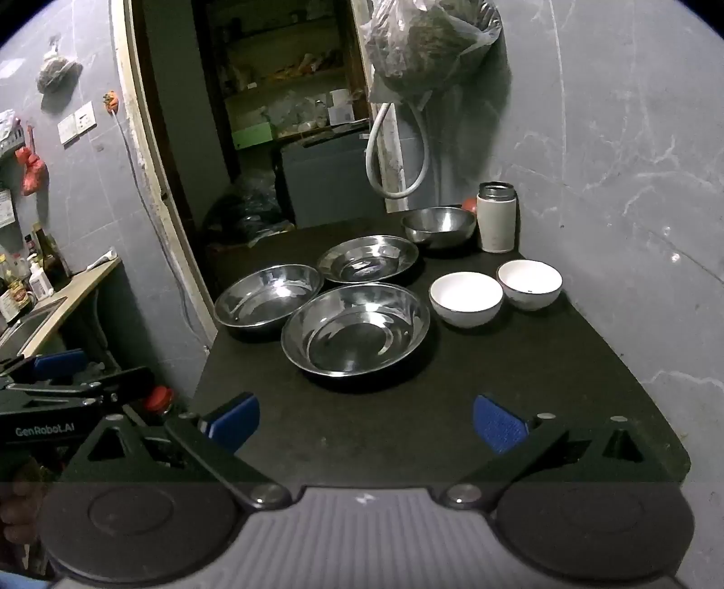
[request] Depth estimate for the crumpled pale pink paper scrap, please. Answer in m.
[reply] Not in this picture
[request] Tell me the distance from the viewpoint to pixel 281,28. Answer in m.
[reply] 1.506
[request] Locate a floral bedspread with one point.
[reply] No floral bedspread visible
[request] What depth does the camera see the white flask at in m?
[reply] 0.497
